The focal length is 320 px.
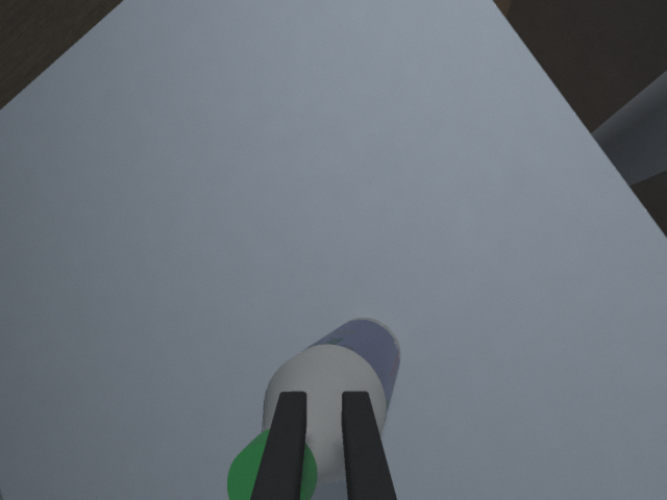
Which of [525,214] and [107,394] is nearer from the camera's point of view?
[525,214]

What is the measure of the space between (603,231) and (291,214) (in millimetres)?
274

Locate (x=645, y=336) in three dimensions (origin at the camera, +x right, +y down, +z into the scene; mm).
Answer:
(239, 67, 244)

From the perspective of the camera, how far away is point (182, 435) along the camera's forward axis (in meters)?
0.349

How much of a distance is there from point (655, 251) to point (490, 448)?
0.204 meters

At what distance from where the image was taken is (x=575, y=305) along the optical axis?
0.257 meters

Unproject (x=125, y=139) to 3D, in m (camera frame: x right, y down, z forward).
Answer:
(-0.263, -0.140, 0.401)

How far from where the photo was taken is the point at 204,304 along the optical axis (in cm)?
35.3

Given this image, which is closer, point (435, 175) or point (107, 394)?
point (435, 175)

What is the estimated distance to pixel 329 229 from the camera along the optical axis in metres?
0.319

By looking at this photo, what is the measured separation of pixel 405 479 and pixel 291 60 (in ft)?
1.407

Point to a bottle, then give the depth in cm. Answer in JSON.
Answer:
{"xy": [324, 383], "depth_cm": 15.1}

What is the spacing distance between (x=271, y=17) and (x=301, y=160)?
0.172 meters

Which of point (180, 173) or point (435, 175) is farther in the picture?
point (180, 173)

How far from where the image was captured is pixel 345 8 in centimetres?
33.1

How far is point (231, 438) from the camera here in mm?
332

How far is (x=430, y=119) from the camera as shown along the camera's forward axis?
299 millimetres

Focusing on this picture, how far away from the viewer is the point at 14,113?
46.3cm
